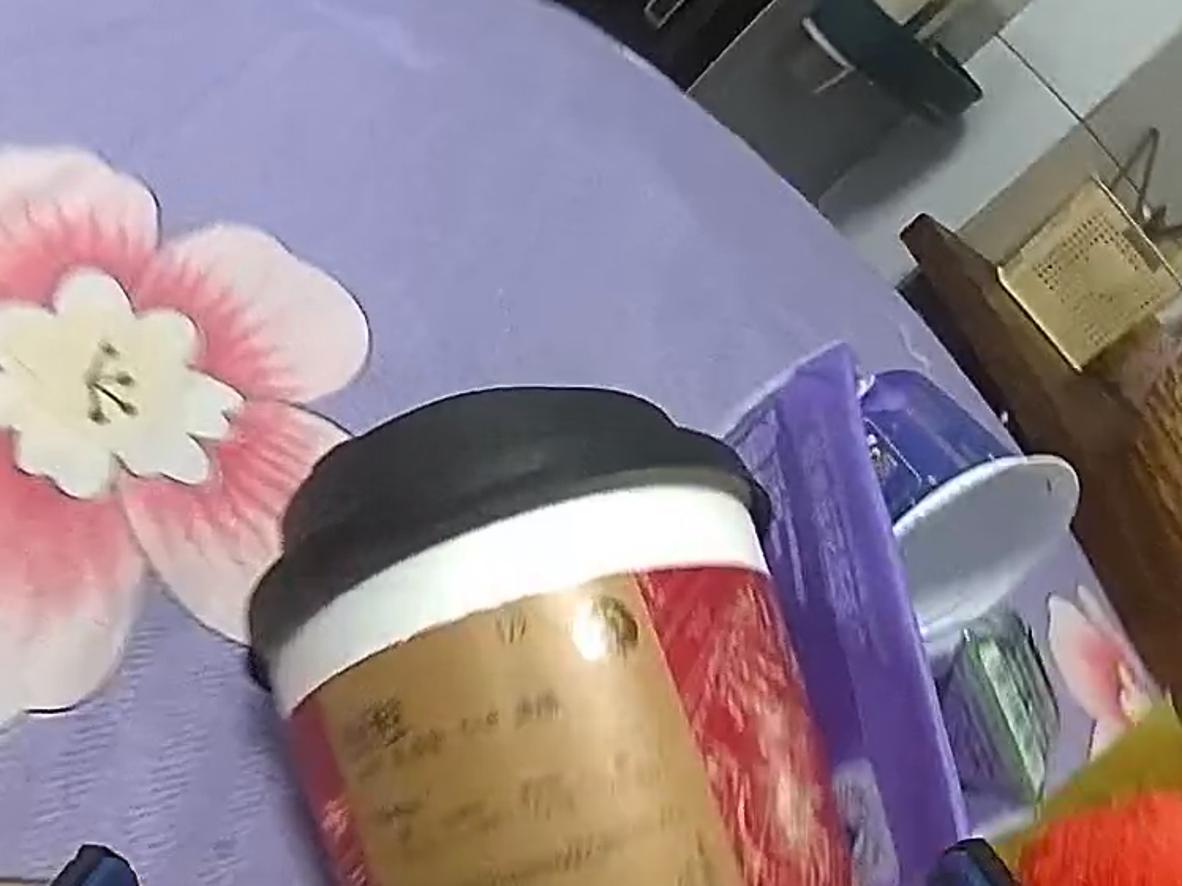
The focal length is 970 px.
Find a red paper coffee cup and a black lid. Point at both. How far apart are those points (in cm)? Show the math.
Red paper coffee cup: pixel (514, 629), depth: about 11.8 cm
Black lid: pixel (452, 465), depth: about 12.5 cm
Offset across the image: about 2.2 cm
Depth offset = 12.5 - 11.8 = 0.7 cm
Straight-line distance = sqrt(offset across the image^2 + depth offset^2) = sqrt(2.2^2 + 0.7^2) = 2.3 cm
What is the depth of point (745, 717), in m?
0.121
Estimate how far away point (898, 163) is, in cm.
92.4
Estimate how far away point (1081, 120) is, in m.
0.751
